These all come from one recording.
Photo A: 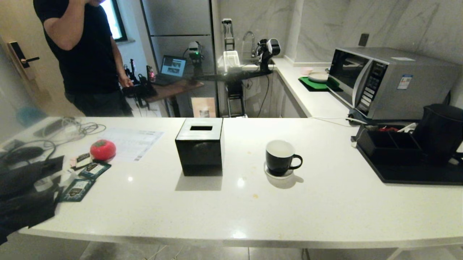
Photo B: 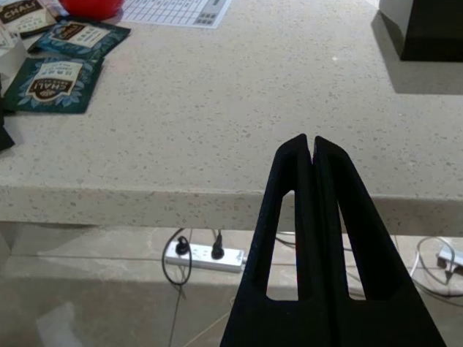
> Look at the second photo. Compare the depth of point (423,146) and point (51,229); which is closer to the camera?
point (423,146)
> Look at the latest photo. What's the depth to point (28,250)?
1.50 metres
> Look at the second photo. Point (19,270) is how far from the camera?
1.45 metres
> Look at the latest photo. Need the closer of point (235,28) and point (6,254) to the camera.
point (235,28)
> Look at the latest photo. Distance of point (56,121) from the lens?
0.40 metres
